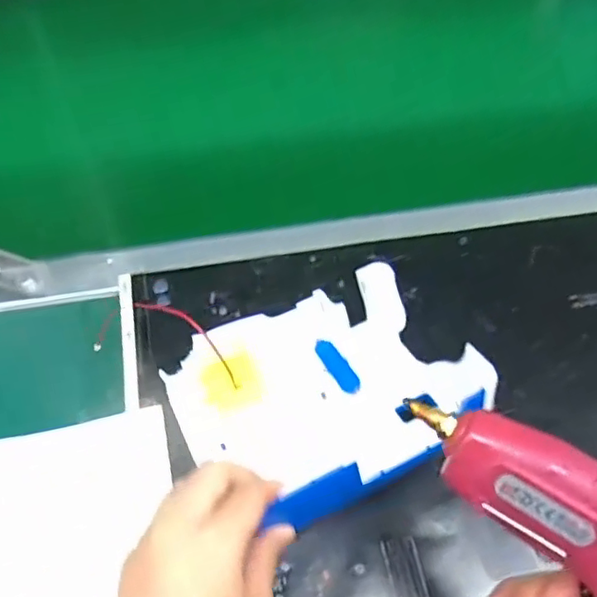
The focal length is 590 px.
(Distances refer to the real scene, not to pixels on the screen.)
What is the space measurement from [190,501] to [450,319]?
0.273 metres

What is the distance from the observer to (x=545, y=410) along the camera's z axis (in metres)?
0.450

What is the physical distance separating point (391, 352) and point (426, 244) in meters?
0.132

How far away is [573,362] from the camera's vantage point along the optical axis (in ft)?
1.532

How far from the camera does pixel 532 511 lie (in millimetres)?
237

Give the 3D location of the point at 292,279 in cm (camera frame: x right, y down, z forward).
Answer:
(-0.5, -1.6, 50.0)

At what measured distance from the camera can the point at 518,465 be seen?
23.7 cm

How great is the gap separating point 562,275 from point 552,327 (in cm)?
5.2

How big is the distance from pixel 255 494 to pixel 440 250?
29.5 centimetres

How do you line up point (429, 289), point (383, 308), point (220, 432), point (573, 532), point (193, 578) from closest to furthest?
point (573, 532) < point (193, 578) < point (220, 432) < point (383, 308) < point (429, 289)

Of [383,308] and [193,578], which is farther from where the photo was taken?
[383,308]

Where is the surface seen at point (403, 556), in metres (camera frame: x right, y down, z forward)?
(0.070, 0.172, 0.387)

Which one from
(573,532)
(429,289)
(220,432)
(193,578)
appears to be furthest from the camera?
(429,289)

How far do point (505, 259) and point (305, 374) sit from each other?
21.7 centimetres

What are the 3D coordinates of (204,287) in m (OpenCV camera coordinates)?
(-0.078, -0.009, 0.492)

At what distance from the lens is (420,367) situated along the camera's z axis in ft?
1.353

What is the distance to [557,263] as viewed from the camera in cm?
50.9

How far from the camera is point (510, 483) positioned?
24.0 centimetres

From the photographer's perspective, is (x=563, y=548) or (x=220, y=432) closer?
(x=563, y=548)

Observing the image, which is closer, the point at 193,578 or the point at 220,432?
the point at 193,578

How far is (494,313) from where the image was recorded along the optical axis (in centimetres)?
48.9

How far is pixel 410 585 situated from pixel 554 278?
0.281 m

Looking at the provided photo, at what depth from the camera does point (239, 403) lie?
40.8 cm
